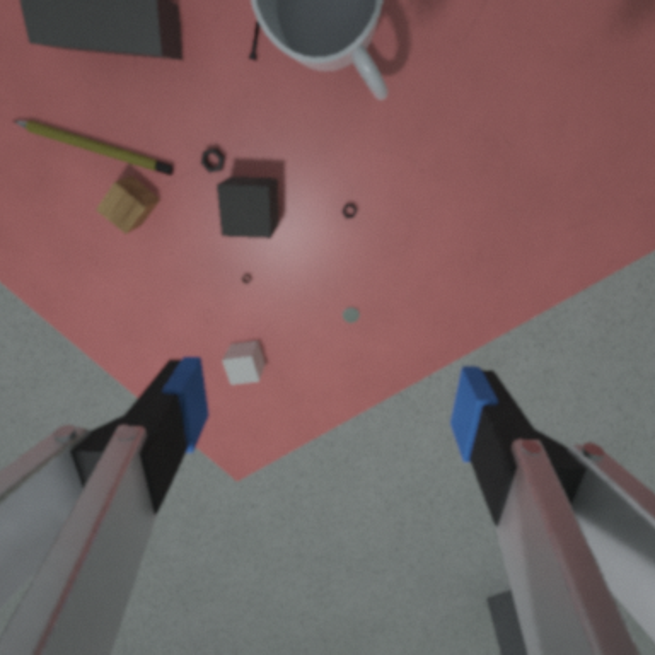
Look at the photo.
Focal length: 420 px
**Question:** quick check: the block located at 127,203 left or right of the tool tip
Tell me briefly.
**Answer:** Left, that's it.

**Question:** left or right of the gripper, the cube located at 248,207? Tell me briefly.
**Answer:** Left, I think.

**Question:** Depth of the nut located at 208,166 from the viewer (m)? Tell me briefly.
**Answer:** 0.390 metres, roughly.

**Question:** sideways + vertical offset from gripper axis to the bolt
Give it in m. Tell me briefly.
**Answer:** Roughly 0.068 metres left and 0.131 metres up.

